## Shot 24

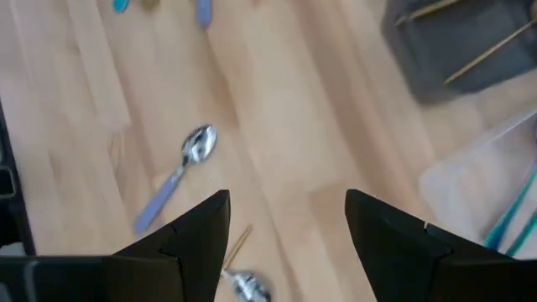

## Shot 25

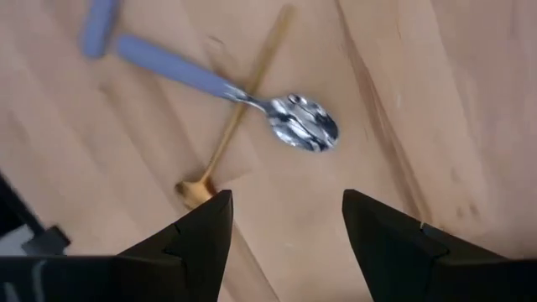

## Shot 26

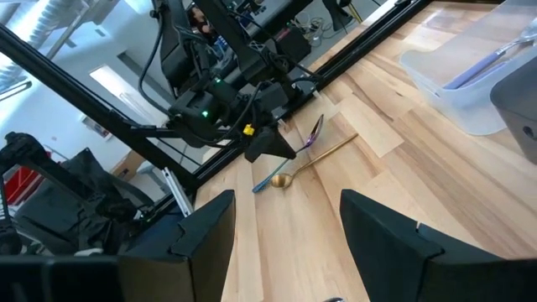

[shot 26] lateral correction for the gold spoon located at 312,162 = right
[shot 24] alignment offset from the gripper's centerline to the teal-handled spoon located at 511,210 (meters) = right by 0.25 and down by 0.10
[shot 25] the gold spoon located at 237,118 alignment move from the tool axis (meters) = left by 0.03 and up by 0.01
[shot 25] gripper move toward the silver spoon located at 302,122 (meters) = right by 0.02, up by 0.01 and forward by 0.09
